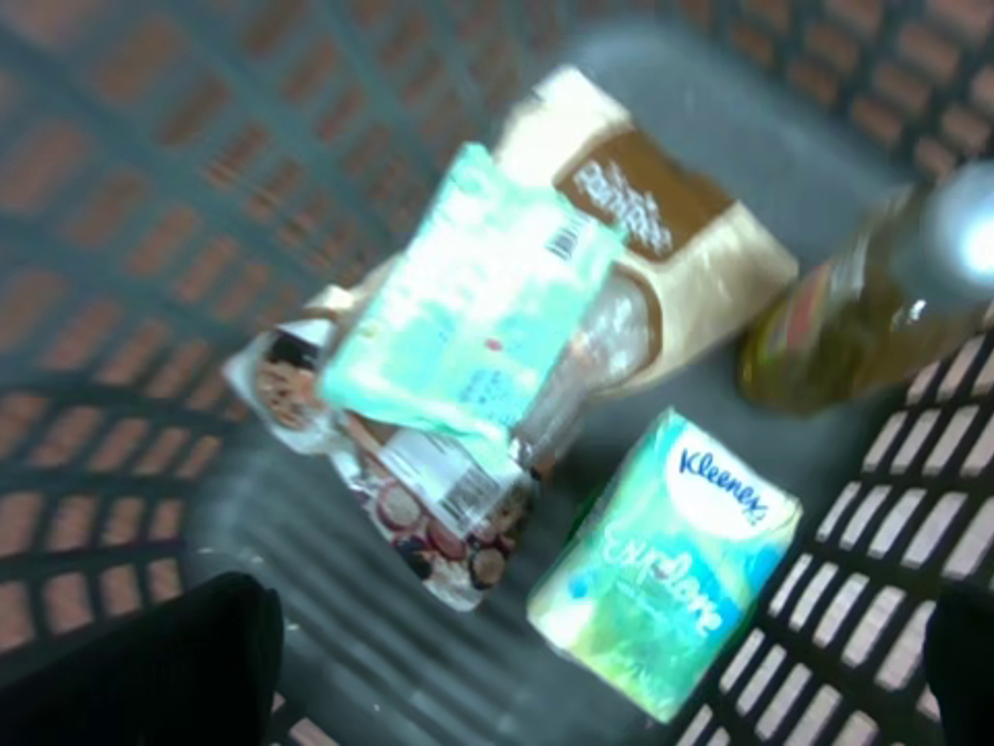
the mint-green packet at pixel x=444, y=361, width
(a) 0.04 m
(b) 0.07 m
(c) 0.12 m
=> (b)
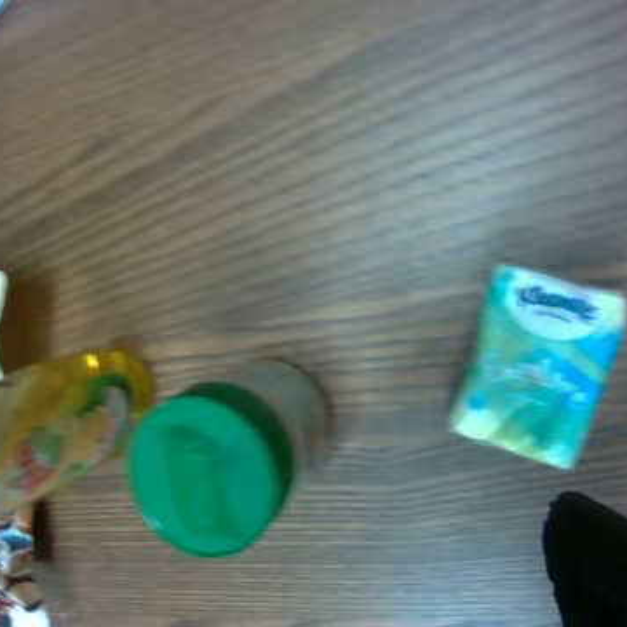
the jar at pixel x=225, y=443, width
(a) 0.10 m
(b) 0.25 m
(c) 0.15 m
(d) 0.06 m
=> (d)
